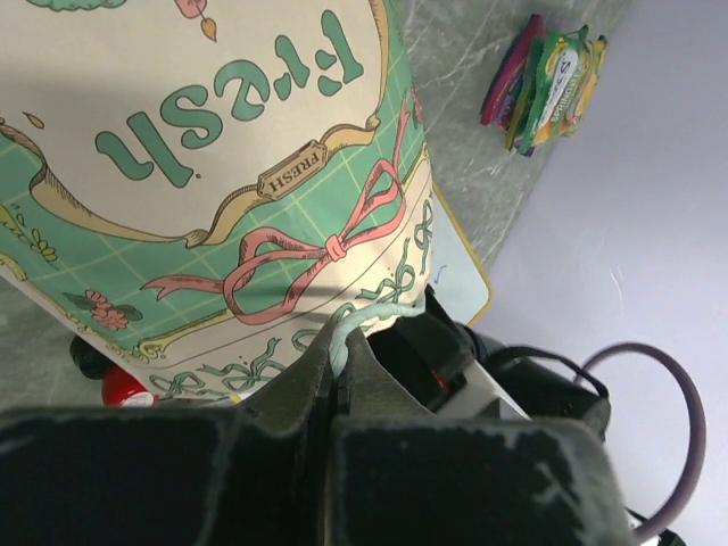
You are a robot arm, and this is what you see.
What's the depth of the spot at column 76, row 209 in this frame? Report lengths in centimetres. Maybe 12.3 cm.
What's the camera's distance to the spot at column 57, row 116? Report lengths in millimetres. Close to 111 mm.
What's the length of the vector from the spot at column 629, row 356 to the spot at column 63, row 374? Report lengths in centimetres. It's about 84.2 cm.
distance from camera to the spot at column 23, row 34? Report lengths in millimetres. Looks like 100 mm.
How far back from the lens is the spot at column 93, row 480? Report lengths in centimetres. Approximately 3.2 cm.
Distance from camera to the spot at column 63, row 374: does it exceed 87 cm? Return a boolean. False
